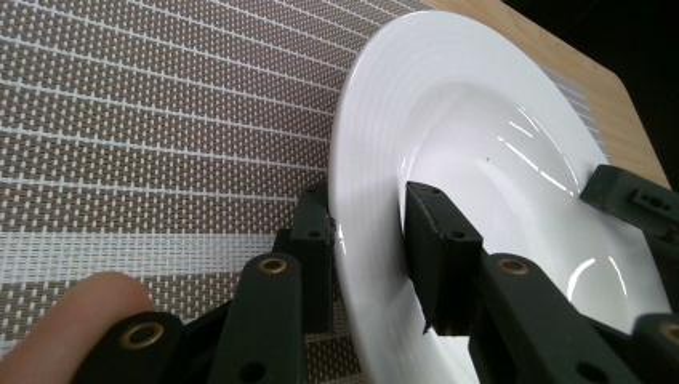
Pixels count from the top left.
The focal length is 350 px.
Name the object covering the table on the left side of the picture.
A woven placemat
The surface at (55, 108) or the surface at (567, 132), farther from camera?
The surface at (567, 132)
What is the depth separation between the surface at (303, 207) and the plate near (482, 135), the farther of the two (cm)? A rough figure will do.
Approximately 9 centimeters
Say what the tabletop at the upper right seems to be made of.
Light-coloured wood
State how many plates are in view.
There is one plate.
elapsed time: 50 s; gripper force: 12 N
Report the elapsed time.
50 s
